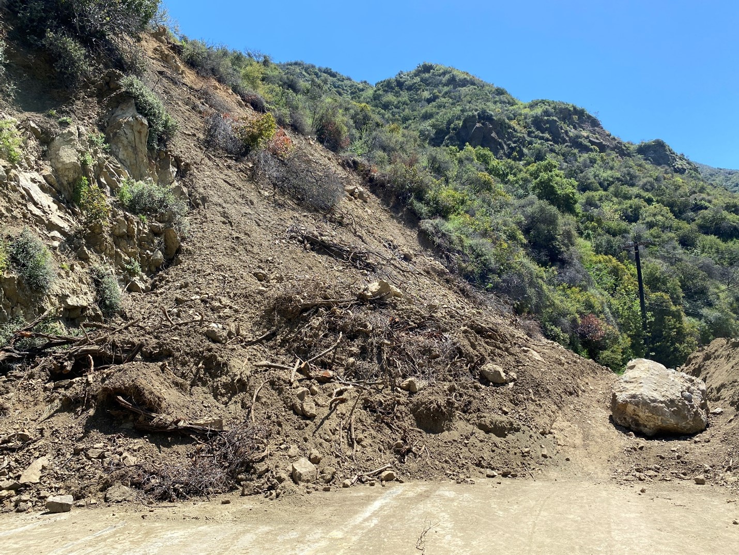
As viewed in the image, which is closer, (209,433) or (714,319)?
(209,433)

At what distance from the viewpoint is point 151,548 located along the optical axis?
3012 millimetres

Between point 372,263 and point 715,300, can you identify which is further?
point 715,300

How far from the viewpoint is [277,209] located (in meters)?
9.84

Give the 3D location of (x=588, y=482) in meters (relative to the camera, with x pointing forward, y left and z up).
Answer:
(5.27, -2.55, -2.39)

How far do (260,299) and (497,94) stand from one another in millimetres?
50527

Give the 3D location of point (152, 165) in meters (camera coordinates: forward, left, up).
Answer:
(8.06, 3.87, 2.00)

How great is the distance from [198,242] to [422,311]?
397cm

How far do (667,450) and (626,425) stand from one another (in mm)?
781

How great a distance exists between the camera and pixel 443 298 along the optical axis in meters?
9.75

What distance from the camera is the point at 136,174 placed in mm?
7617

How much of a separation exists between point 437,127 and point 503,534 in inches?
1385

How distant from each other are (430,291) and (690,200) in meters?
32.5

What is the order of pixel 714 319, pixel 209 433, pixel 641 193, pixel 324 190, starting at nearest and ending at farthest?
pixel 209 433
pixel 324 190
pixel 714 319
pixel 641 193

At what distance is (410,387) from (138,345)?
3.37 m

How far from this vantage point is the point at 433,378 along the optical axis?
629 cm

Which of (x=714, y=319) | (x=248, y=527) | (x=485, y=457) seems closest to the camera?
(x=248, y=527)

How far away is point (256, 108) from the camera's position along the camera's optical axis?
47.1ft

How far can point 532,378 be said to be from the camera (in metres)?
7.06

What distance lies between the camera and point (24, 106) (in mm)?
6770

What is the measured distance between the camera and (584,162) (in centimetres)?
3831

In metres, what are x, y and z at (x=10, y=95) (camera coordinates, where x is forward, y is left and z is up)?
(6.74, 5.36, 2.71)

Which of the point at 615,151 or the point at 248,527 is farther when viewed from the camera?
the point at 615,151
